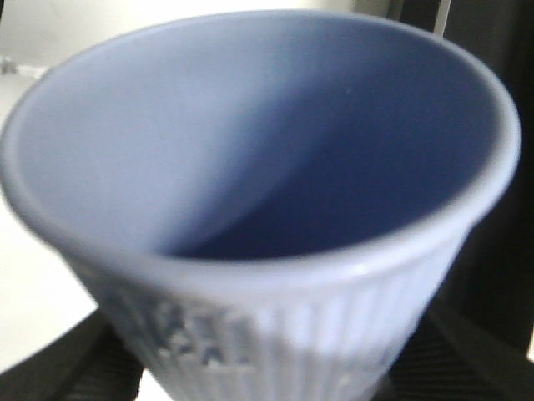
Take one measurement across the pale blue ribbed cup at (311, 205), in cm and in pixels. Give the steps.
Real size ≈ 6.5 cm
Opposite edges: (12, 205), (492, 205)
Apparent size = 492 - 12 = 480 px
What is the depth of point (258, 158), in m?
0.123
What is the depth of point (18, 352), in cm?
37.4
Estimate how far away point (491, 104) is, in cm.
6.9
